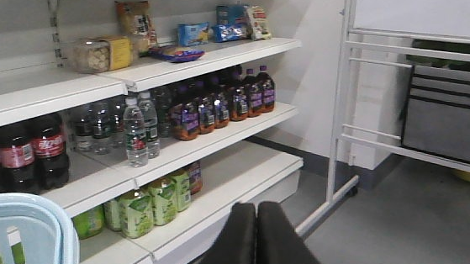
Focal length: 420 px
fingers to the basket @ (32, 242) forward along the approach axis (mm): 177
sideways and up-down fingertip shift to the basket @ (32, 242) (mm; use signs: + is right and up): (-172, -131)
